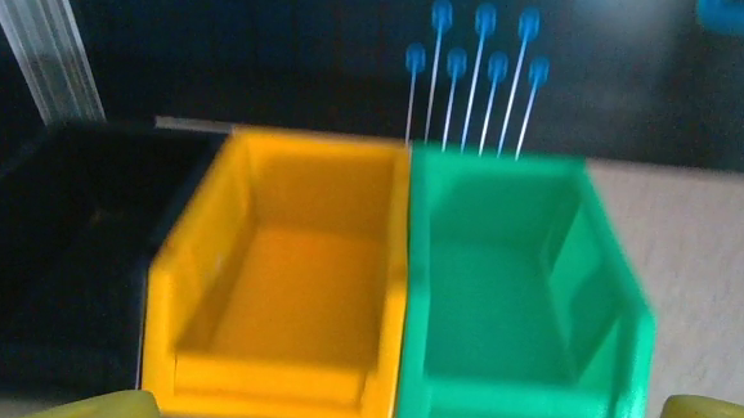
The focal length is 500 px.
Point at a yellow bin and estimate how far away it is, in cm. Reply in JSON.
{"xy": [278, 274], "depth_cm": 34.7}
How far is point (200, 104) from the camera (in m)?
0.484
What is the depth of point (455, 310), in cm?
33.4
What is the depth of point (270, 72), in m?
0.459
